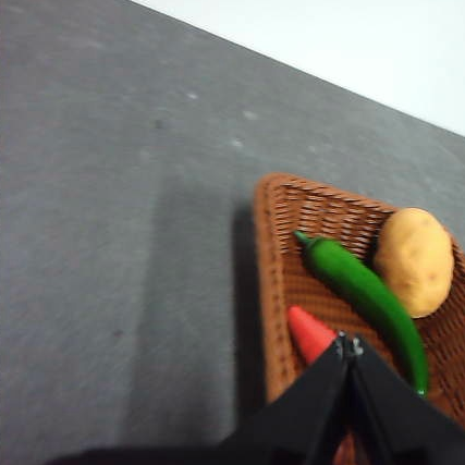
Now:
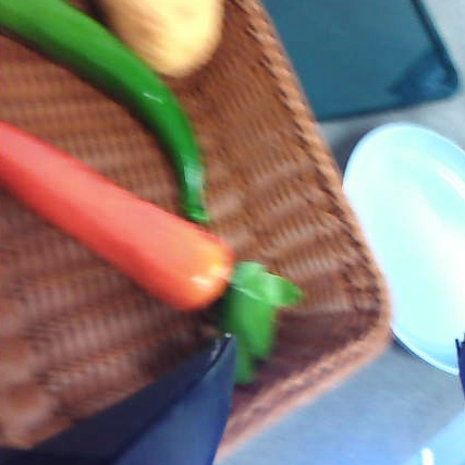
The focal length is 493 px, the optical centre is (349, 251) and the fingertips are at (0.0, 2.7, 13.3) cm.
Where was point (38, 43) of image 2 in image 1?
[340, 284]
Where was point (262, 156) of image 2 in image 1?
out of view
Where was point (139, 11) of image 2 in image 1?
[406, 273]
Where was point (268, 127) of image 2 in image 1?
out of view
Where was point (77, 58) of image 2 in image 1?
[361, 295]
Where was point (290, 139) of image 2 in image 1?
out of view
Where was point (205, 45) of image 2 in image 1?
[440, 300]
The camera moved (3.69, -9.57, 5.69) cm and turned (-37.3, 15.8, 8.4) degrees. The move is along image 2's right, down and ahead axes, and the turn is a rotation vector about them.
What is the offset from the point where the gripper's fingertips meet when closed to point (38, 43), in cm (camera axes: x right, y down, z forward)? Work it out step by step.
Same point in image 1: (340, 284)
Lens distortion: small
With the camera's turn undone = (340, 284) rotated by (37.3, -15.8, -8.4) degrees = (156, -70)
Parallax in x = 156 - 38 = 118 px
Pixels from centre = 156 - 349 = -193 px
Depth = (focal length × move right - pixels from centre × move ahead) / parallax = (493 × 3.69 - (-193) × 5.69) / 118 = (1819.17 - (-1098.17)) / 118 = 2917.34 / 118 = 24.7 cm
Right of the camera = (x - centre x) × depth / focal length = (38 - 349) × 24.7 / 493 = -15.6 cm
Down from the camera = (y - centre y) × depth / focal length = (43 - 251) × 24.7 / 493 = -10.4 cm
Offset = (right, down, depth) - fingertips = (-15.6, -10.4, 24.7) - (0.0, 2.7, 13.3) = (-15.6, -13.1, 11.4) cm
Between the fingers? no
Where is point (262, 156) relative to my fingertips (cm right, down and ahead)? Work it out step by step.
Same point in image 1: out of view, so can't triangulate
Depth by eye ≈ 30.0 cm
Right of the camera = (x - centre x) × depth / focal length = (262 - 349) × 30.0 / 493 = -5.3 cm
Down from the camera = (y - centre y) × depth / focal length = (156 - 251) × 30.0 / 493 = -5.8 cm
Offset = (right, down, depth) - fingertips = (-5.3, -5.8, 30.0) - (0.0, 2.7, 13.3) = (-5.3, -8.5, 16.7) cm
Between the fingers? no
